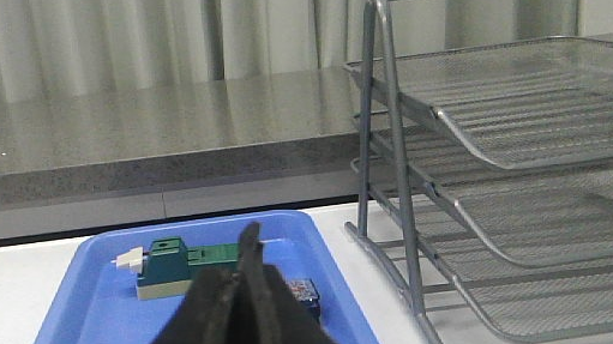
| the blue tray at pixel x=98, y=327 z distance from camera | 521 millimeters |
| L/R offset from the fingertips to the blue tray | 114 millimeters left |
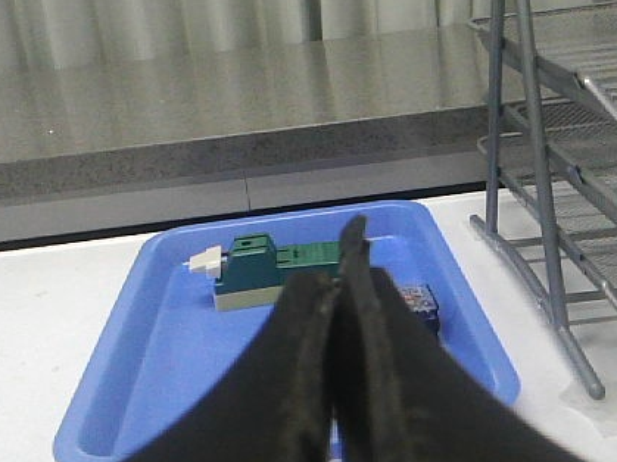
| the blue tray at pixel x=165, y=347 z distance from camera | 516 millimeters |
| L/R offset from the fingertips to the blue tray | 115 millimeters left |
